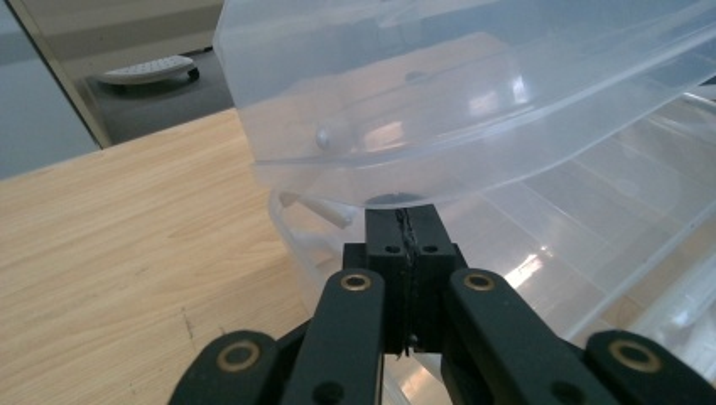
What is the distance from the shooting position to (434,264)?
0.264ft

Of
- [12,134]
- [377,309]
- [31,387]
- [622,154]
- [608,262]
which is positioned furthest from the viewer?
[12,134]

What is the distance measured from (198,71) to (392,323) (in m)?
2.10

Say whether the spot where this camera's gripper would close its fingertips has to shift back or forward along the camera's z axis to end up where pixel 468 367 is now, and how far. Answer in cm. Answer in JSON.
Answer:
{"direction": "back", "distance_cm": 4.3}

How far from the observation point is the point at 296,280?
301 millimetres

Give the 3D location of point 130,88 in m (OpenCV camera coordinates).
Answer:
(-1.100, -0.547, 1.753)

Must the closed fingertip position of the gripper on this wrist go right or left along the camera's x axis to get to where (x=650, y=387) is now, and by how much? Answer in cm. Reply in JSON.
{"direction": "right", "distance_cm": 3.1}

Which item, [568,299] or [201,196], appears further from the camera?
[201,196]

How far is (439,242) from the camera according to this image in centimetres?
8.6

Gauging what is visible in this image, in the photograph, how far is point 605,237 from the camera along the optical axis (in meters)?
0.33

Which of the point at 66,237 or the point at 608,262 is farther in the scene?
the point at 66,237

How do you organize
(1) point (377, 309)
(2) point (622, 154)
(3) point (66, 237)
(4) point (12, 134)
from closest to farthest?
(1) point (377, 309), (3) point (66, 237), (2) point (622, 154), (4) point (12, 134)

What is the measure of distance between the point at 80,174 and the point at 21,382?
226 millimetres

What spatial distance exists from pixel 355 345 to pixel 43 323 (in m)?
0.33

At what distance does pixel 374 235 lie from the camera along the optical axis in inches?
3.57

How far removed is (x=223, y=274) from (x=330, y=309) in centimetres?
26.6

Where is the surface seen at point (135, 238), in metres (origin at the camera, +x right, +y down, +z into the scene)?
(-0.204, 0.034, 0.333)

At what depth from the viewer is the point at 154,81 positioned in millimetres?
1684

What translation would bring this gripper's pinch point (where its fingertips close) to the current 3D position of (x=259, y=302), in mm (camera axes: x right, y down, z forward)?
(-88, 72, 173)

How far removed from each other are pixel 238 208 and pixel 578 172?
350mm

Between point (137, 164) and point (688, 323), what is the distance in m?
0.52

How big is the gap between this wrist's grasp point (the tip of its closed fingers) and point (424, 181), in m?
0.02

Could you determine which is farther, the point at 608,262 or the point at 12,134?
the point at 12,134

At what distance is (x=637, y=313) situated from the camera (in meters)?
0.27

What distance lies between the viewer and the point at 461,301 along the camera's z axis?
68 mm

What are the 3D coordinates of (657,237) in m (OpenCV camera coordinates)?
(0.268, 0.032, 0.326)

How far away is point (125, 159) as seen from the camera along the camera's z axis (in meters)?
0.41
